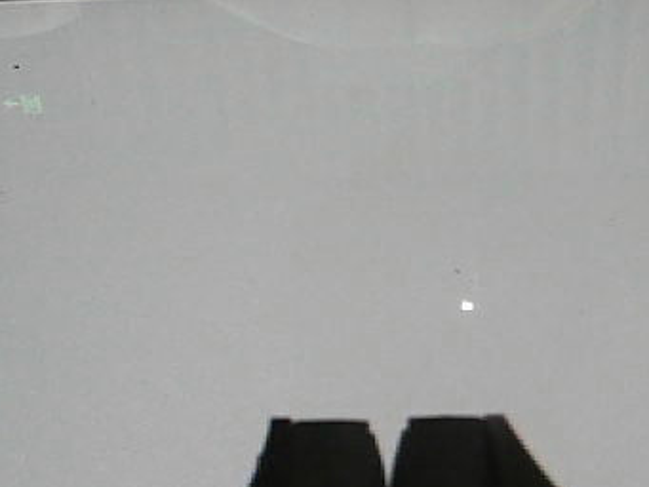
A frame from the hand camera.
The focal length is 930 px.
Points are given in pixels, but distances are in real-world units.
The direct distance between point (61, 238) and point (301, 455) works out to 16.6 in.
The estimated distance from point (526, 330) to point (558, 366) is 1.1 in.
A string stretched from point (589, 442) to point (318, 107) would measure 13.5 in.
